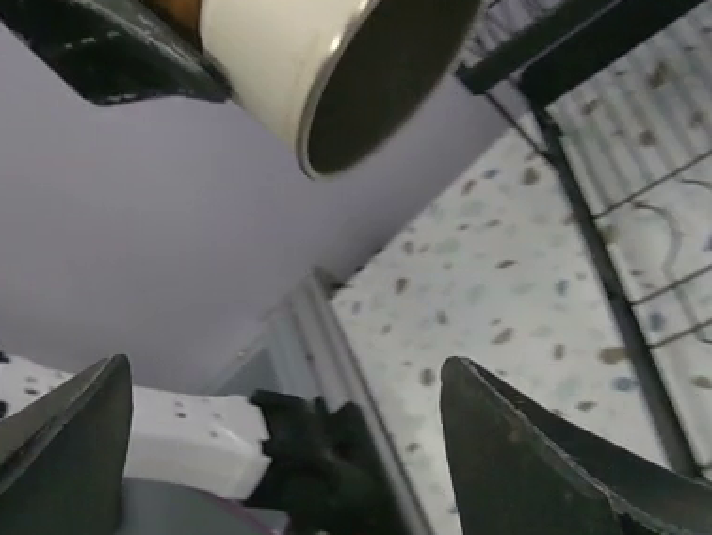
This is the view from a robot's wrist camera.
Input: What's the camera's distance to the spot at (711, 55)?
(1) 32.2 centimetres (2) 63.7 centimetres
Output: (2)
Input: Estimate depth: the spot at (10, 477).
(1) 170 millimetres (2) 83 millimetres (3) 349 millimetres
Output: (2)
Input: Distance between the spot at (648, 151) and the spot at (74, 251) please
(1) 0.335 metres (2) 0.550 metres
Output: (2)
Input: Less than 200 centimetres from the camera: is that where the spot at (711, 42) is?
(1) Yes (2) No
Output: (1)
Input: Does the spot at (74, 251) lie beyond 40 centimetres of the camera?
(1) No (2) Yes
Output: (2)
